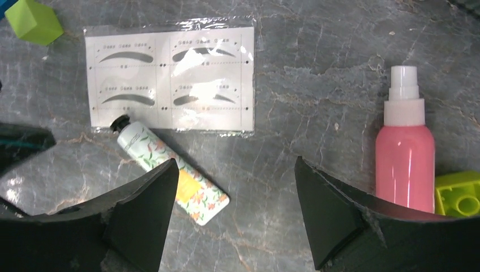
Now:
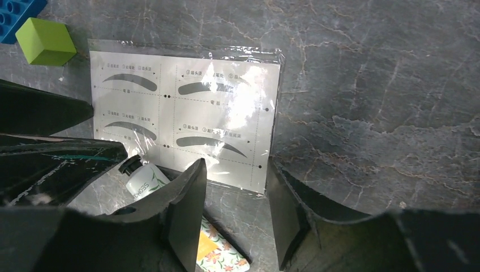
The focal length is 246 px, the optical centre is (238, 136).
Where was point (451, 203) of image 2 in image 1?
[365, 118]
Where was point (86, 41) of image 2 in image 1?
[74, 22]
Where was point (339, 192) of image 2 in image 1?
[293, 123]
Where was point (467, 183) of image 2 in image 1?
[372, 103]
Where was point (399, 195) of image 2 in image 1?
[333, 118]
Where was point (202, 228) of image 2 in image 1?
[187, 171]
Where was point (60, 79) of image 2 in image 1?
[44, 58]
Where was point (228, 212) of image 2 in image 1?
[209, 156]
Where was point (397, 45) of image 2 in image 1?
[320, 14]
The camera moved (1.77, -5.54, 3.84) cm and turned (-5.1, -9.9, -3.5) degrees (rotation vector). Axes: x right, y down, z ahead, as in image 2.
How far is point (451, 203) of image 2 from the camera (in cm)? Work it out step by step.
Match in image 1: (365, 118)
Lens distortion: small
Corrected for the turn = (365, 118) rotated by (5.1, 9.9, 3.5) degrees = (428, 103)
Parallax in y = 103 - 203 = -100 px
Pixels from centre = 103 - 136 = -33 px
Depth = (focal length * move down - pixels from centre * move ahead) / parallax = (246 * (-5.54) - (-33) * 3.84) / (-100) = (-1362.84 - (-126.72)) / (-100) = -1236.12 / (-100) = 12.4 cm
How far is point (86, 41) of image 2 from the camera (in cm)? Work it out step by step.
Match in image 1: (74, 22)
Lens distortion: small
Corrected for the turn = (74, 22) rotated by (5.1, 9.9, 3.5) degrees = (131, -2)
Parallax in x = 131 - 86 = 45 px
Pixels from centre = 131 - 238 = -107 px
Depth = (focal length * move right - pixels from centre * move ahead) / parallax = (246 * 1.77 - (-107) * 3.84) / 45 = (435.42 - (-410.88)) / 45 = 846.3 / 45 = 18.8 cm
